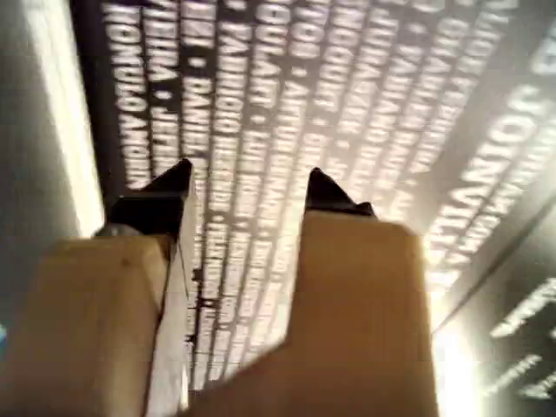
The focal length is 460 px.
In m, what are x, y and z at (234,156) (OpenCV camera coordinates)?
(-0.037, -0.091, 0.705)

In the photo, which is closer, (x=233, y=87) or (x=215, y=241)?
(x=233, y=87)

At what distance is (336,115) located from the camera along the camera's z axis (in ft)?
2.131

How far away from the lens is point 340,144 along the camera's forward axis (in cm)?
69.2

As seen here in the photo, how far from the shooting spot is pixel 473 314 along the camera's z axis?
1094mm

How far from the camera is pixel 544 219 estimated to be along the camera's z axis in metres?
0.834

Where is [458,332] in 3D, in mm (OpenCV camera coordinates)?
(510, 298, 1163)

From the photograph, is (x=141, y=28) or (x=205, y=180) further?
(x=205, y=180)

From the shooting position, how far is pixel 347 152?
70.3 cm

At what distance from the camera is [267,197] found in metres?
0.779

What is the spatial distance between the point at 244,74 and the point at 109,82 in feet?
0.584

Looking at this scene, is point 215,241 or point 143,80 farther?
point 215,241

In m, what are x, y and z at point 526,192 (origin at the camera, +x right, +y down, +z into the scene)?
(0.459, -0.040, 0.779)

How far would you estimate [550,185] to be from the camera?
76.7cm

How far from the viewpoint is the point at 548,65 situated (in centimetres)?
59.4

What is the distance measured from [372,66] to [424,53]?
0.216 ft

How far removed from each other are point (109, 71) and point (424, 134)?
0.453 metres

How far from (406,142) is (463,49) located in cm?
15.8

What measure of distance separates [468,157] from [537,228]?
262mm

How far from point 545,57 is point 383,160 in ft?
0.812

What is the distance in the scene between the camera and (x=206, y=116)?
64.8 centimetres
